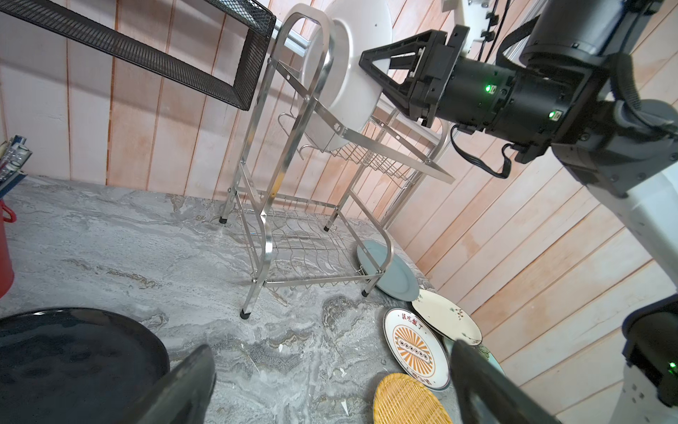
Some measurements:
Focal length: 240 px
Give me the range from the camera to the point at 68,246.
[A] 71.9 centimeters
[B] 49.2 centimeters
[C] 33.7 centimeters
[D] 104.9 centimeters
C
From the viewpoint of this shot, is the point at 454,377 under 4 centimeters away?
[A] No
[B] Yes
A
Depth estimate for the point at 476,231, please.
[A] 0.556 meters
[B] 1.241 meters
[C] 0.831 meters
C
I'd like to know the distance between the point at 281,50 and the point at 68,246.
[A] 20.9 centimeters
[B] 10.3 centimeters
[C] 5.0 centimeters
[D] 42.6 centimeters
D
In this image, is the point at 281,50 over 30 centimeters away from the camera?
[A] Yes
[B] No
A
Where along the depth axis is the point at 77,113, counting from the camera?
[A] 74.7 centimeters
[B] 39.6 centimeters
B
